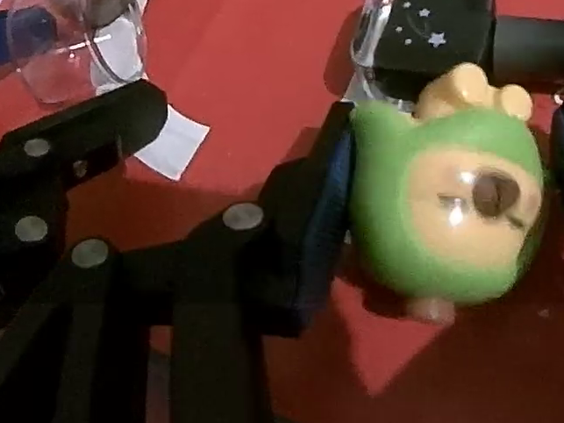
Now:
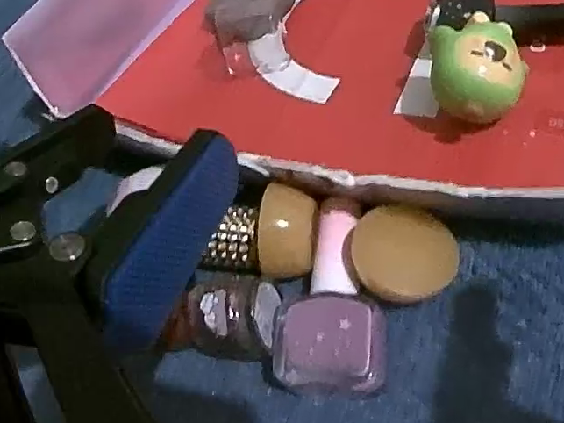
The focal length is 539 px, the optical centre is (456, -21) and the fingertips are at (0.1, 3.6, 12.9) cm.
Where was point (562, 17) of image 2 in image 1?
out of view
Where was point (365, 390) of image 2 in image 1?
out of view
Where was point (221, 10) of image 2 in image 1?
out of view
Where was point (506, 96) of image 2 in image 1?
[501, 281]
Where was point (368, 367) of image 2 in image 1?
out of view
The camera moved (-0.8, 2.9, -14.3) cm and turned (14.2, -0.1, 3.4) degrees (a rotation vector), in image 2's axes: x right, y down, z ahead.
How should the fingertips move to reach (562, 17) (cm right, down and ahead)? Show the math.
Same point in image 1: out of view, so can't triangulate
Depth ≈ 26.6 cm
Right of the camera = (x − centre x) × depth / focal length = (562 − 456) × 26.6 / 539 = 5.2 cm
Down from the camera = (y − centre y) × depth / focal length = (17 − (-21)) × 26.6 / 539 = 1.9 cm
From the fingertips = (right, down, depth) − fingertips = (5.2, 1.9, 26.6) − (0.1, 3.6, 12.9) = (5.1, -1.7, 13.7) cm
Would the fingertips close on that exact spot? no
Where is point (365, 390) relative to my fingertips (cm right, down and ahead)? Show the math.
Same point in image 1: out of view, so can't triangulate
Depth ≈ 13.0 cm
Right of the camera ≈ -2.8 cm
Down from the camera ≈ 12.8 cm
From the fingertips = (right, down, depth) − fingertips = (-2.8, 12.8, 13.0) − (0.1, 3.6, 12.9) = (-2.9, 9.2, 0.1) cm
Would the fingertips close on that exact spot? no
